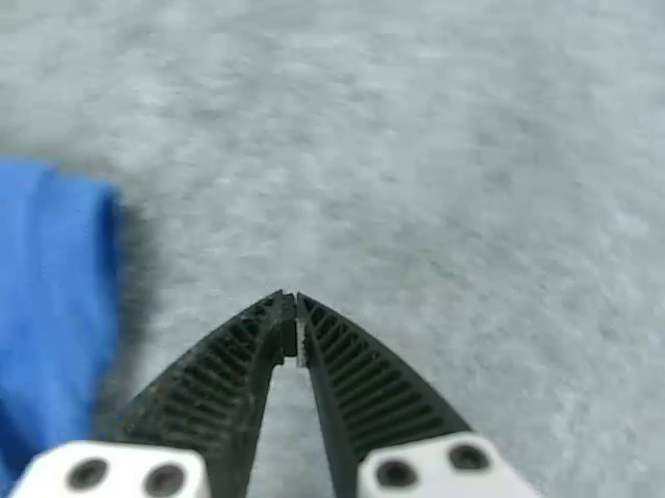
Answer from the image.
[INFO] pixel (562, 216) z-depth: 20.3cm
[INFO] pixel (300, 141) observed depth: 17.2cm
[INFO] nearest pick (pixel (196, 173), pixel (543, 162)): Pixel (196, 173)
